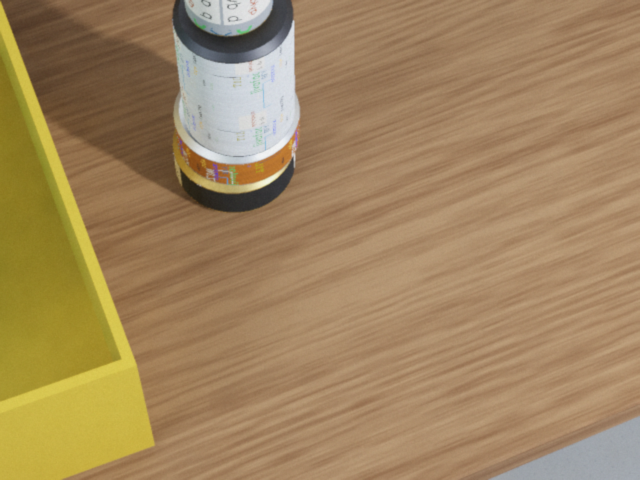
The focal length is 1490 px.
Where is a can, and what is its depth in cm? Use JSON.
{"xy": [237, 82], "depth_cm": 90.4}
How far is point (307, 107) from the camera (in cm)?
108.6
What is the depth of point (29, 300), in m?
1.00
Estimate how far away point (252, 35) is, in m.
0.89
